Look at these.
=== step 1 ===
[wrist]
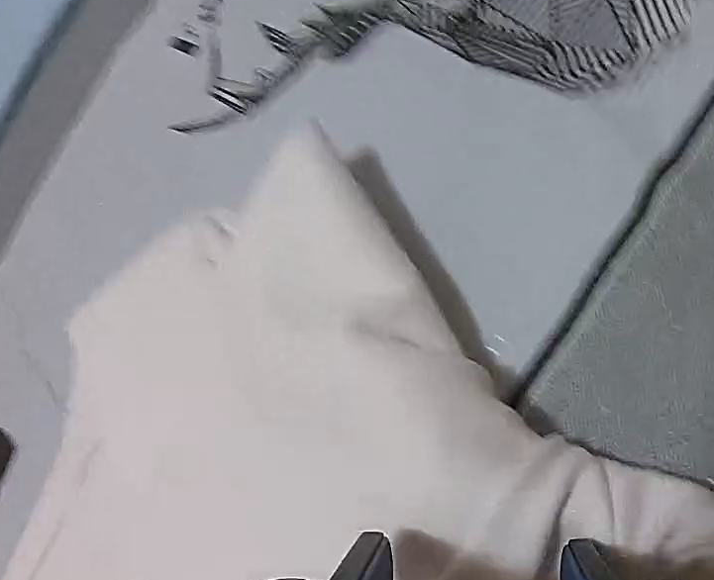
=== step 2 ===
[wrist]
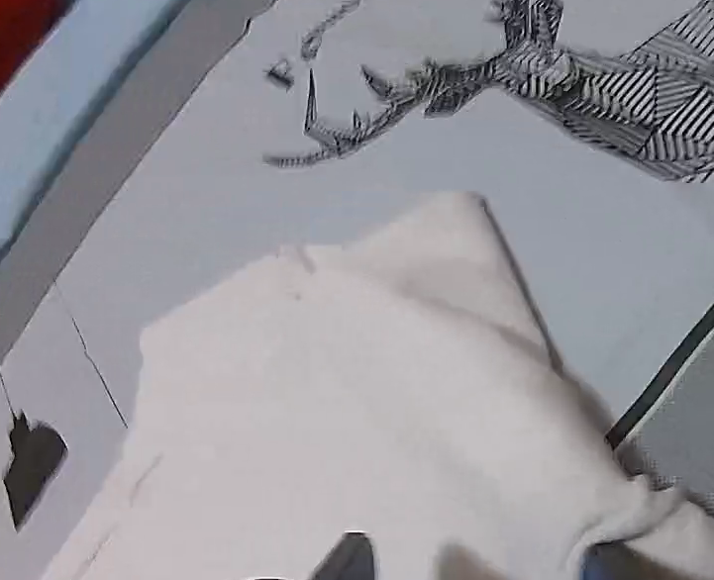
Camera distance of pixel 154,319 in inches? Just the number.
13.6
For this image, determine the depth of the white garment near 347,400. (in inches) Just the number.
10.1
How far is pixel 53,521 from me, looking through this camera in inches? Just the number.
13.1
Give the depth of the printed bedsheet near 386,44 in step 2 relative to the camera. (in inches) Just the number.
13.4
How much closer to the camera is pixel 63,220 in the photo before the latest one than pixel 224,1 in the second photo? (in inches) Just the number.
3.3
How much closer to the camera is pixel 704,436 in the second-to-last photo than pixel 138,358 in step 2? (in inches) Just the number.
7.0
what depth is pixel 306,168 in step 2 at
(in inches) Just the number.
13.0
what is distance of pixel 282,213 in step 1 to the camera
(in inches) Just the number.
10.8
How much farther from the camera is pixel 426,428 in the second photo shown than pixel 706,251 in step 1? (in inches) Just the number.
1.8
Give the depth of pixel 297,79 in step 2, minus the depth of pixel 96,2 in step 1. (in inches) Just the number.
-3.5
